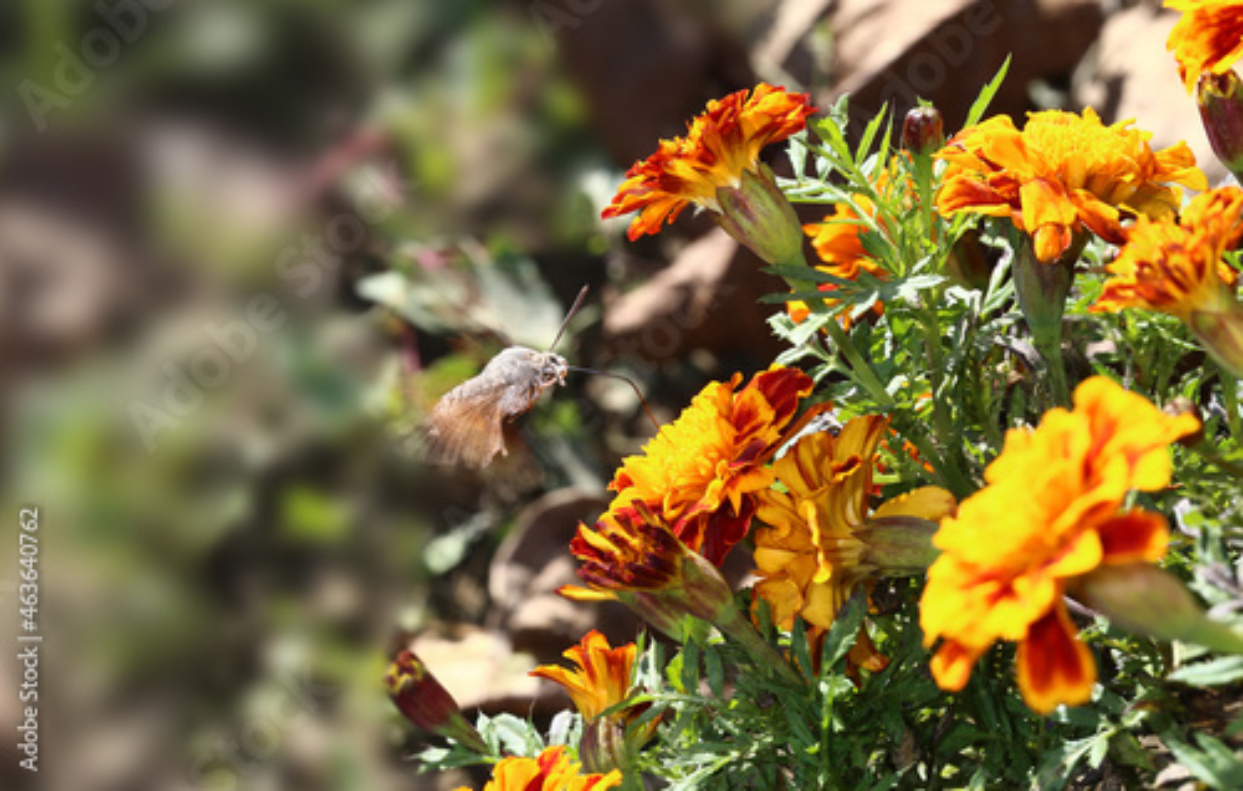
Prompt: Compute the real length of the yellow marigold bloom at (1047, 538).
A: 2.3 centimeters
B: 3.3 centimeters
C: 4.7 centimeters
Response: C

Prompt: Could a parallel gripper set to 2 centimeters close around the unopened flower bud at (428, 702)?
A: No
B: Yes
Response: B

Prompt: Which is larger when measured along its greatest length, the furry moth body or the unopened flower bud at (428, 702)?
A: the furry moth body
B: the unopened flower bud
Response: A

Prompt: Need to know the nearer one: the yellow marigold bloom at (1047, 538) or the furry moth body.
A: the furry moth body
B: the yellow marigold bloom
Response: B

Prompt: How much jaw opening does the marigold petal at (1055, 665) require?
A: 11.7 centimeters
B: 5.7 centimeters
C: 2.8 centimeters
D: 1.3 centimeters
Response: D

